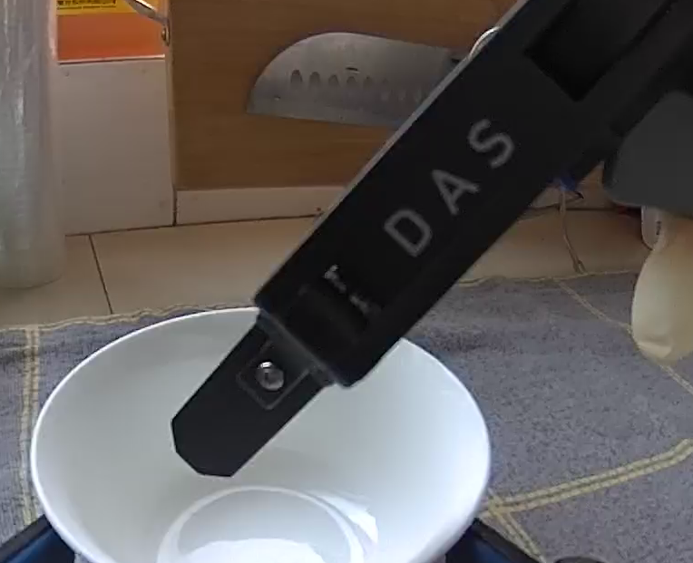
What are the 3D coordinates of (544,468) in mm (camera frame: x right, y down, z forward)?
(77, 69, 243)

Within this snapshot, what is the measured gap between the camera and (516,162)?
3.23 inches

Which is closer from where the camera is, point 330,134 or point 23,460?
point 23,460

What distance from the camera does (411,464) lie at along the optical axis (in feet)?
0.556

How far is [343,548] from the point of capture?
0.167 m

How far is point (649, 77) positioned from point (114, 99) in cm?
35.3

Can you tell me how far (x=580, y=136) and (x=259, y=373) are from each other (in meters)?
0.064

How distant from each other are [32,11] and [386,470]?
26.4 centimetres

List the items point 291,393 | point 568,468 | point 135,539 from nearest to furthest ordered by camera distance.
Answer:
point 291,393, point 135,539, point 568,468

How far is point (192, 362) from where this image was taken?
0.610ft

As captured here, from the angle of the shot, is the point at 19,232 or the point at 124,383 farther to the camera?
the point at 19,232

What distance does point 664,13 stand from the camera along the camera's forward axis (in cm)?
7.9

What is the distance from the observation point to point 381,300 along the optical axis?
3.53 inches

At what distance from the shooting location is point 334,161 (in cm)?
34.9

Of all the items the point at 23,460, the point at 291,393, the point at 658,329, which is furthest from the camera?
the point at 23,460

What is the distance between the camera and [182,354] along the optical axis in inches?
7.27

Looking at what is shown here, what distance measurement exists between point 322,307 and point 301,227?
353mm

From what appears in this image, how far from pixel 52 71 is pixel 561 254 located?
341 mm

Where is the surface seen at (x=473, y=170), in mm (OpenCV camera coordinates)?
(16, -14, 83)

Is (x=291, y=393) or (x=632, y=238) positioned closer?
(x=291, y=393)

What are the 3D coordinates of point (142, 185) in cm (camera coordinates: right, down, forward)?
(-12.4, -6.1, 40.4)

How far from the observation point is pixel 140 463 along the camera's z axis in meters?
0.167

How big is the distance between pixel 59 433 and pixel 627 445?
0.222 meters
